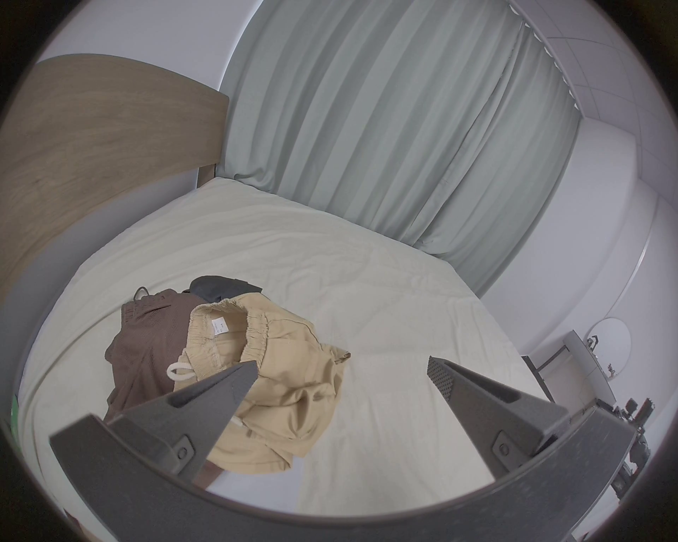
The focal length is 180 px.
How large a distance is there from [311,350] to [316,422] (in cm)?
11.2

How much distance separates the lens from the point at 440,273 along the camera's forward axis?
117.8cm

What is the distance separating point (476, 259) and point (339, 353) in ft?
6.059

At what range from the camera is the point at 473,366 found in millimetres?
516

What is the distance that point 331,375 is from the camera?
27.8 centimetres

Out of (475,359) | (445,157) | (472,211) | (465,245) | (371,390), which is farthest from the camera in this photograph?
(465,245)

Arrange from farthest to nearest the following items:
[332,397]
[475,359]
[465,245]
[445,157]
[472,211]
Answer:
[465,245] > [472,211] > [445,157] > [475,359] > [332,397]

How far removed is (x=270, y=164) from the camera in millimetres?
963

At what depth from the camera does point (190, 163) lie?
2.035 ft

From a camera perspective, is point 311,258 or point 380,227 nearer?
point 311,258

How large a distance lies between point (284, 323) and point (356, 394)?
0.751 feet

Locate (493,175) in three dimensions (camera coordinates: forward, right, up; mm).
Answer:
(1063, 1220, 756)

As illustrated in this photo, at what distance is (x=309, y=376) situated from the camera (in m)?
0.247

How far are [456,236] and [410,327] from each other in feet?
3.951

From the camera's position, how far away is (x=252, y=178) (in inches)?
38.45

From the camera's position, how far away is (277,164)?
980 millimetres

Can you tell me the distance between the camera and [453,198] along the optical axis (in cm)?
120.3

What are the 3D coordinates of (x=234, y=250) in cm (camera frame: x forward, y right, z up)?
(49.8, -30.9, 6.2)

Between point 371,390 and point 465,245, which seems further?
point 465,245

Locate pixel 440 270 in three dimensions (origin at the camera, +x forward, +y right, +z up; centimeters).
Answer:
(125.6, 76.0, 1.0)

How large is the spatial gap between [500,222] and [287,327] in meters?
1.976

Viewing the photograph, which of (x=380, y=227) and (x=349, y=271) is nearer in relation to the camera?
(x=349, y=271)

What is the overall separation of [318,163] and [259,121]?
0.421m
